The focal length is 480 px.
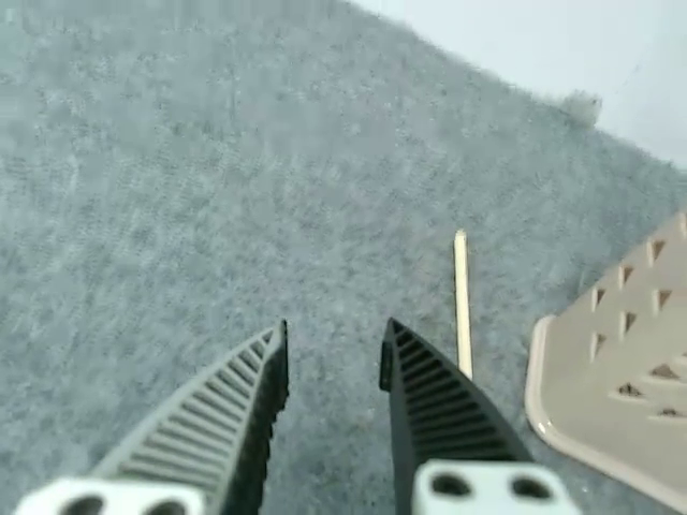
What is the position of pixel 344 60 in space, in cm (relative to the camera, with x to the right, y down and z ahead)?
(0.2, -14.2, 34.8)

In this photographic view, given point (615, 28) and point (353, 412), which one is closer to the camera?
point (353, 412)

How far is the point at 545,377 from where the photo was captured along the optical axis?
0.22 meters

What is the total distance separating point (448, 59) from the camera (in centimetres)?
38.3

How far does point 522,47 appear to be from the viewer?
0.36 metres

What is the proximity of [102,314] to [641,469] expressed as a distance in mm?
238

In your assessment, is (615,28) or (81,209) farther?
(615,28)

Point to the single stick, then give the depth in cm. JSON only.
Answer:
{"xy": [462, 306], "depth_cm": 24.8}

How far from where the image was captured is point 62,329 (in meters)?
0.20

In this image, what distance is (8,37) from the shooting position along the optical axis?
27.9 cm

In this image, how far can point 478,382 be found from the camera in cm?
22.9

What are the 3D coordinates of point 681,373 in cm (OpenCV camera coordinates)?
(11.5, 3.9, 16.5)

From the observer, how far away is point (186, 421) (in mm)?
91

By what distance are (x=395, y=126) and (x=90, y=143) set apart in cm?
18.2

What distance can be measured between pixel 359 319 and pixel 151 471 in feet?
0.52

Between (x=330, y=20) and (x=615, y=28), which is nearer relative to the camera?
(x=615, y=28)

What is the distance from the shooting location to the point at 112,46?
11.65 inches

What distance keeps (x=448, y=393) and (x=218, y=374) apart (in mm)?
49
